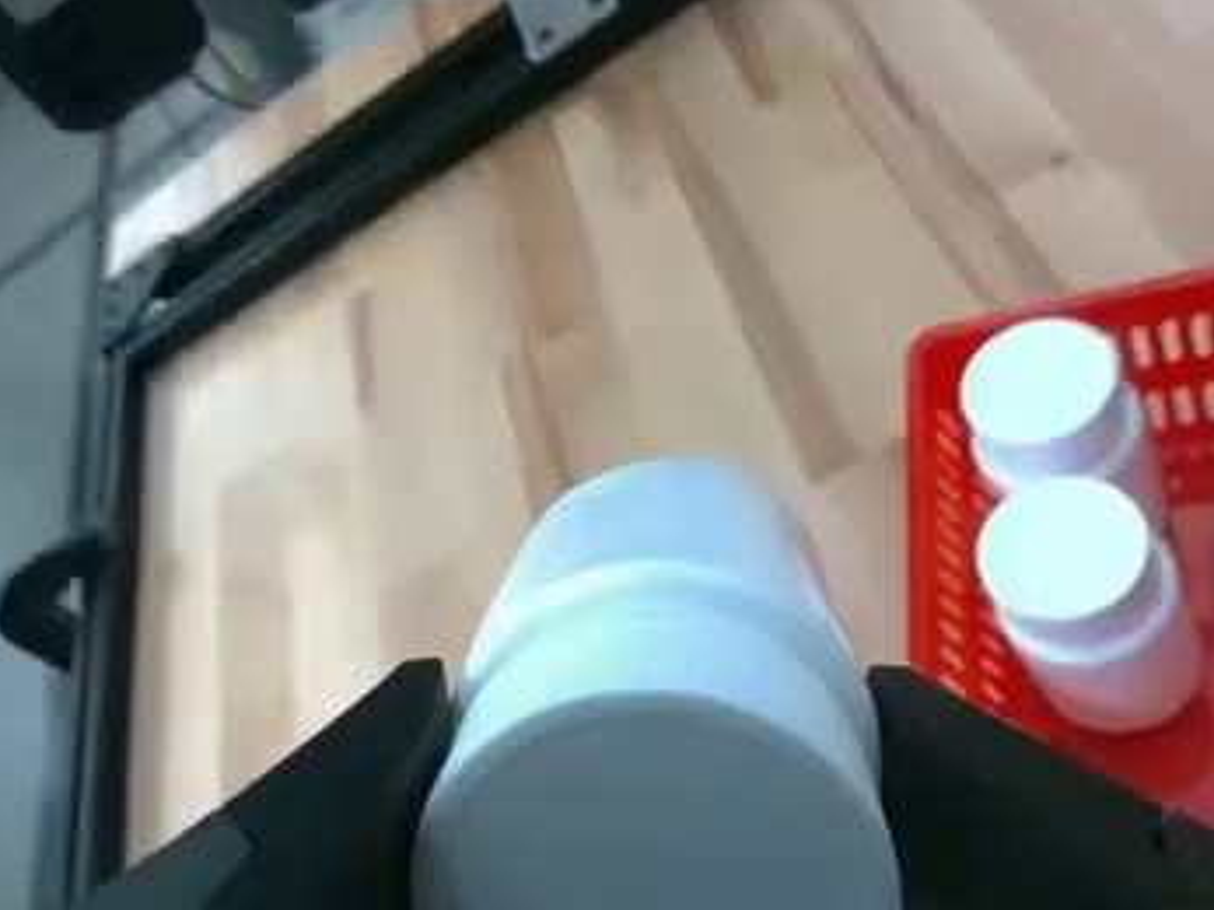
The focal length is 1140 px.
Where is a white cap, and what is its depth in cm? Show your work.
Position in the image: (659, 894)
Opposite edges: (418, 861), (893, 861)
Apparent span = 893 - 418 = 475 px
Actual span ≈ 3.3 cm
Depth = focal length · actual span / apparent span = 1140 · 3.3 / 475 = 7.9 cm
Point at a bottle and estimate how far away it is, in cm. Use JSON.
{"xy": [1079, 561], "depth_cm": 24.4}
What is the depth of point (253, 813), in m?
0.074
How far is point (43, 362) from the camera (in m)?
2.410
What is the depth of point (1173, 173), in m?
0.358
